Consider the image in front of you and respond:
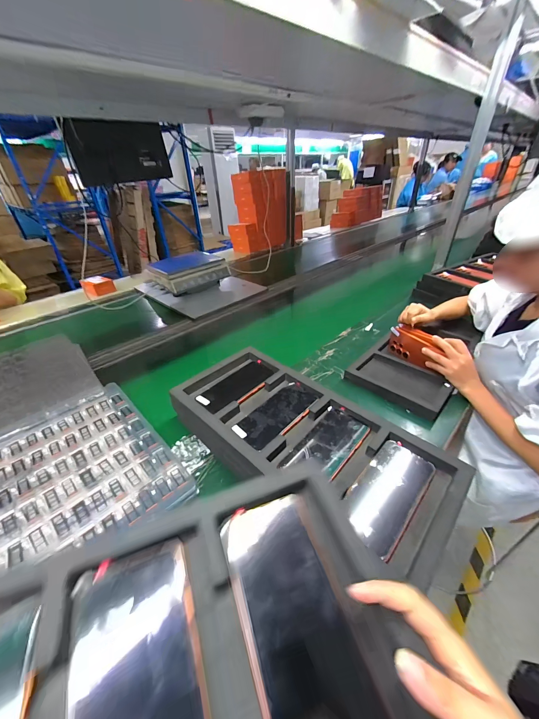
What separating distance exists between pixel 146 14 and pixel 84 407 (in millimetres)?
953

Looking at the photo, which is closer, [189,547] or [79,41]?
[189,547]

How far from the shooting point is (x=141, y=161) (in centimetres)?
113.2

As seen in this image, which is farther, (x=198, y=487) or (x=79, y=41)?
(x=79, y=41)

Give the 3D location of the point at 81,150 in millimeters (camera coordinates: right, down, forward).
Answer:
(-701, -776, 1016)

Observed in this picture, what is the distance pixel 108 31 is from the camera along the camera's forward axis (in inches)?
26.27

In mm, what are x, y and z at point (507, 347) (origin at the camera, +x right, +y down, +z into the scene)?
(498, -25, 572)

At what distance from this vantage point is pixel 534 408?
0.496m

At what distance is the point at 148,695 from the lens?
176 millimetres

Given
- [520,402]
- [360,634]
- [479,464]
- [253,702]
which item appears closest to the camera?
[253,702]

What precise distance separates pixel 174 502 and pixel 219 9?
111.0 centimetres

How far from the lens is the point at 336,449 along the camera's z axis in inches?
17.46

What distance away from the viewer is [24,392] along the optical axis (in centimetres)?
64.7

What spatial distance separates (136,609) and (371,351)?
71.2 centimetres

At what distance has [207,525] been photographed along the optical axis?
245 millimetres

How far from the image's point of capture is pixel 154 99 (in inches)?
40.74

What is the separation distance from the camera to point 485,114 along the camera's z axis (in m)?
1.106

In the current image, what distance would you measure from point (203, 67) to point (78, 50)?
0.305 metres

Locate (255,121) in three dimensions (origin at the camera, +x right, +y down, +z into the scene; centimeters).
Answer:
(-6.2, -107.3, 123.4)

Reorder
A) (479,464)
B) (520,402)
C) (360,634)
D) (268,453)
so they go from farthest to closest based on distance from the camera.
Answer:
(479,464) → (520,402) → (268,453) → (360,634)

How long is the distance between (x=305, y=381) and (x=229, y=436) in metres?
0.199

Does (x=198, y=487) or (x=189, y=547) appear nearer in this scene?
(x=189, y=547)

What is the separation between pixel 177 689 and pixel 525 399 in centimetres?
69.8
